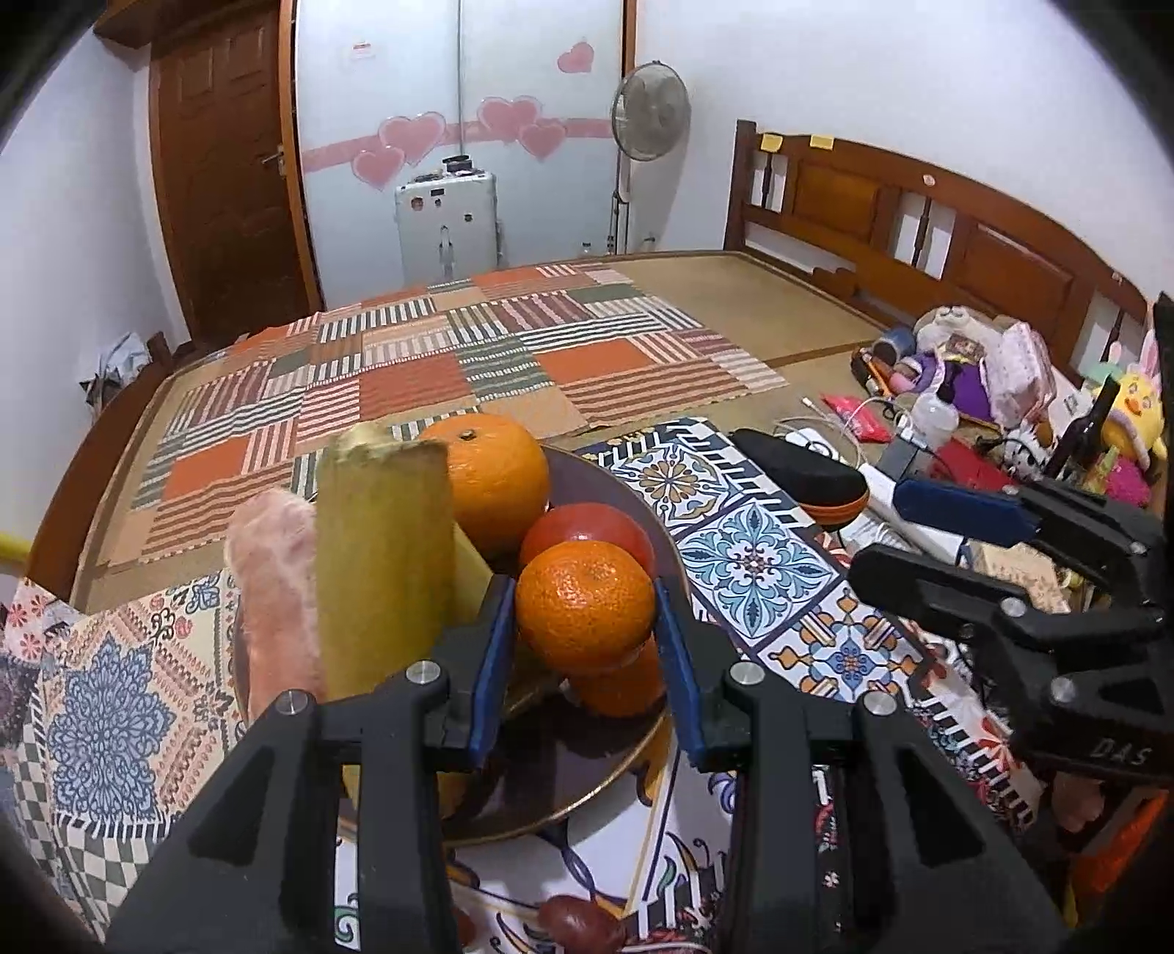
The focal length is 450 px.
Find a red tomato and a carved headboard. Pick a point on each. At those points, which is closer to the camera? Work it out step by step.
Red tomato: at (572, 521), depth ~ 15.4 cm
Carved headboard: at (845, 200), depth ~ 97.0 cm
Depths: 15.4 < 97.0
Closer to the camera: red tomato
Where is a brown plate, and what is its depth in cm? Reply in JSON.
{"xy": [556, 753], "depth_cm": 12.6}
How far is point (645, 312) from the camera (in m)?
0.930
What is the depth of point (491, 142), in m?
1.519
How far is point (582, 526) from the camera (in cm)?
15.2
